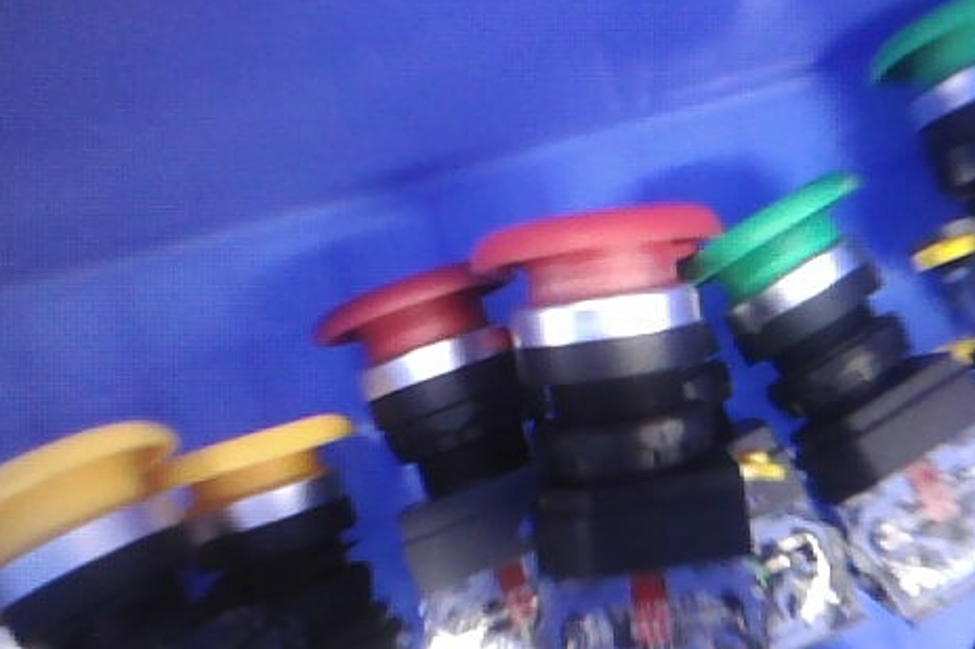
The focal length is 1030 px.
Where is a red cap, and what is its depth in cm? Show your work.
Pixel: (612, 253)
Edges: (481, 272), (714, 237)
Span in pixels = √((714 - 481)² + (272 - 237)²) = 236 px
Physical span ≈ 3.3 cm
Distance = focal length · physical span / span in pixels = 1030 · 3.3 / 236 = 14.4 cm
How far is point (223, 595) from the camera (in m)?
0.17
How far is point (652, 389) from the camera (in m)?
0.14
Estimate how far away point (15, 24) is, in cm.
11.9
